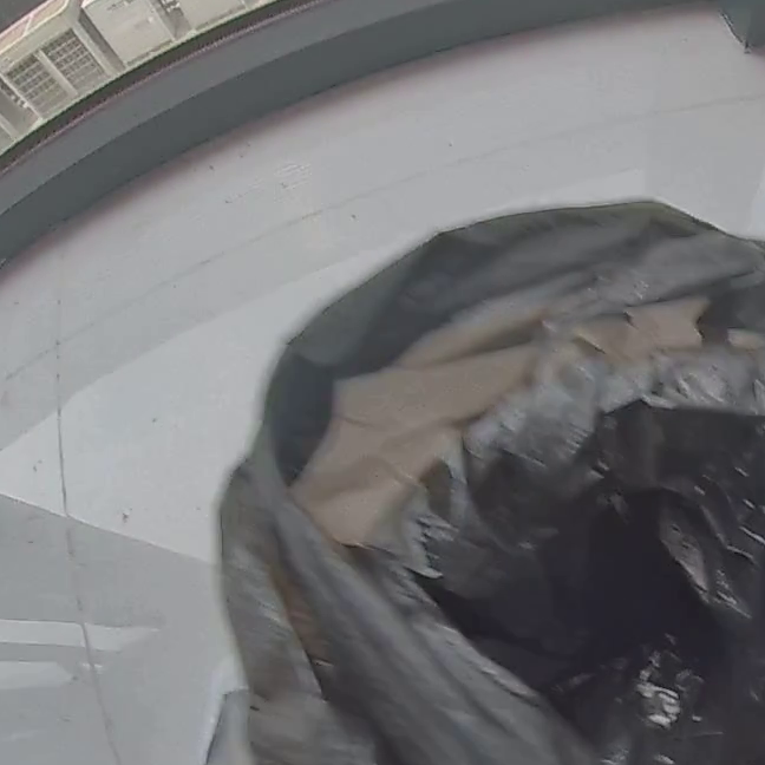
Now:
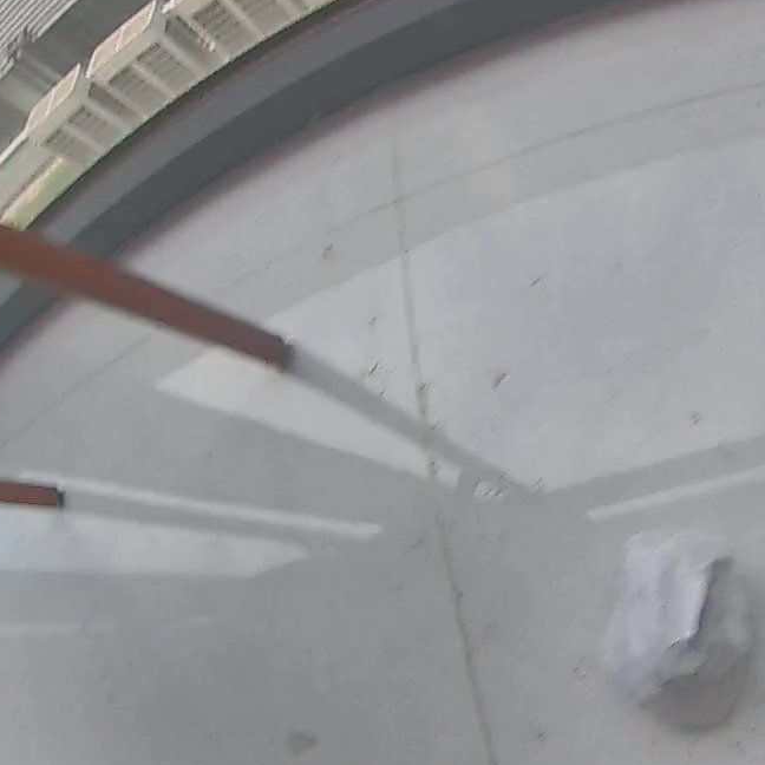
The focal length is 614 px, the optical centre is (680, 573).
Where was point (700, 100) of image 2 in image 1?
[300, 227]
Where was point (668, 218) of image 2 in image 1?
[261, 351]
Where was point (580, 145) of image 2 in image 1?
[198, 284]
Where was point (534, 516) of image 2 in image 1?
[158, 647]
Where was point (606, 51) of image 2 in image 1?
[231, 183]
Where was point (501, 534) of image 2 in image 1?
[136, 665]
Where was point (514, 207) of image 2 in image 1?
[143, 351]
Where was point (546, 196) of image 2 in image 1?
[167, 338]
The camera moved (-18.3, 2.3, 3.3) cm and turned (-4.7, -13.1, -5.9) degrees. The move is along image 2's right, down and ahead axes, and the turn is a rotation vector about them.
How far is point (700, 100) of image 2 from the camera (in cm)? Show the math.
In image 1: (300, 227)
Lens distortion: too large to triangulate
Depth ~ 38.0 cm
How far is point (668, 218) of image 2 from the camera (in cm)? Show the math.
In image 1: (261, 351)
Lens distortion: too large to triangulate
Depth ~ 38.2 cm
